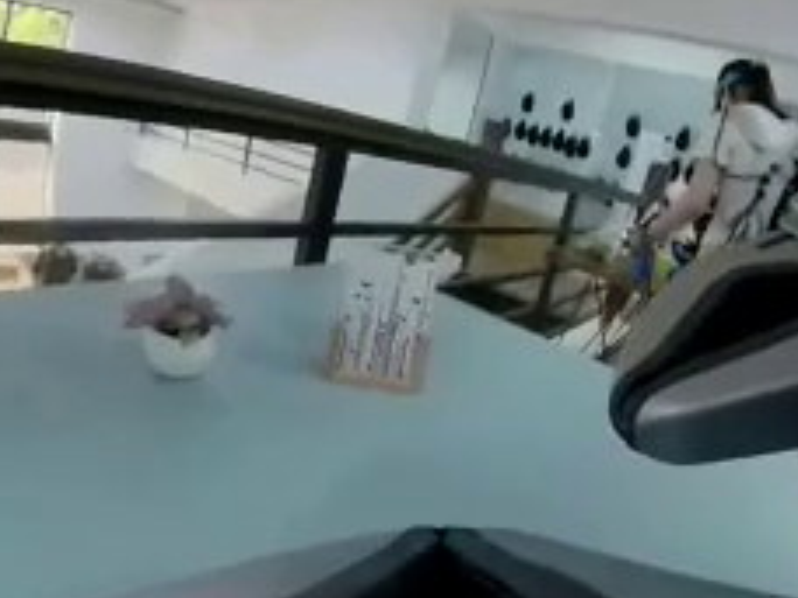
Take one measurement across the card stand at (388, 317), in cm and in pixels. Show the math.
Actual size ≈ 9.4 cm
Edge pixels: (340, 306), (428, 326)
Size in the image = √((428 - 340)² + (326 - 306)²) = 90 px
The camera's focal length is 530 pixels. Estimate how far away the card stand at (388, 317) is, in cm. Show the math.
Distance = focal length × actual size / size in the image = 530 × 9.4 / 90 = 55.4 cm
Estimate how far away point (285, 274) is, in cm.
81.4
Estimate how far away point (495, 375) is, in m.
0.643
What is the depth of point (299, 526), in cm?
32.0
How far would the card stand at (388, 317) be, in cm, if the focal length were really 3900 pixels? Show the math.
Distance = focal length × actual size / size in the image = 3900 × 9.4 / 90 = 407.3 cm
